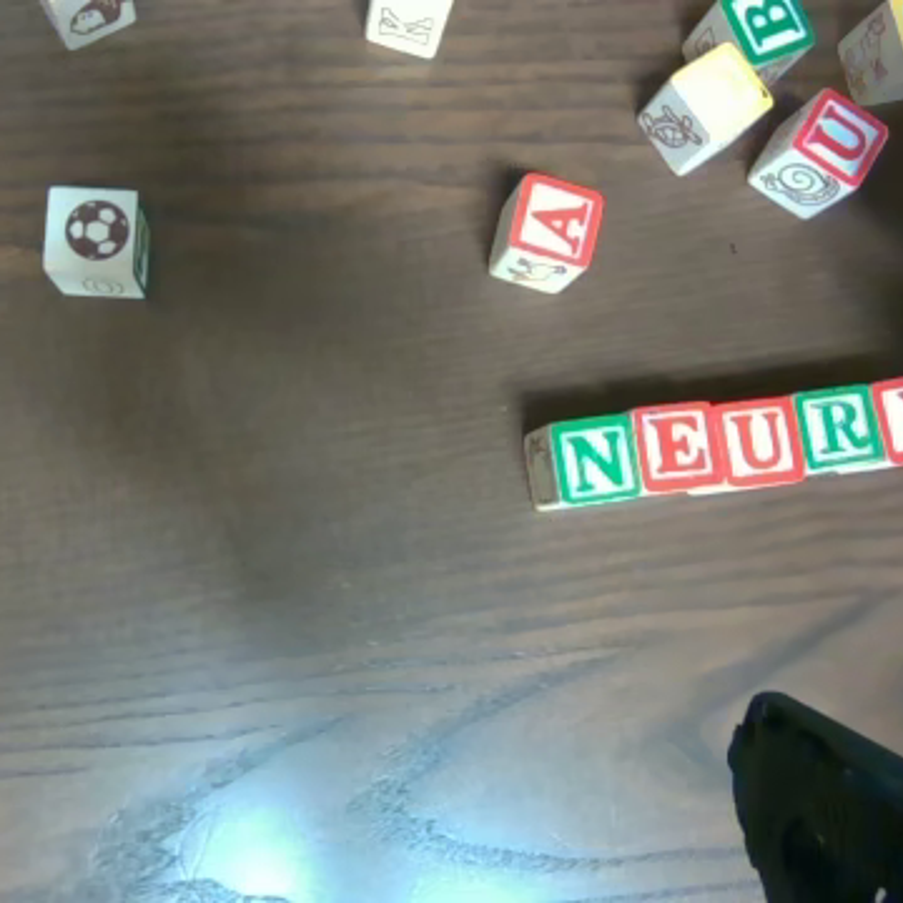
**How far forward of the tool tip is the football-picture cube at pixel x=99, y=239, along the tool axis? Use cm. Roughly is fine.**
21cm

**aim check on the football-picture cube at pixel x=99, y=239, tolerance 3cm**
No

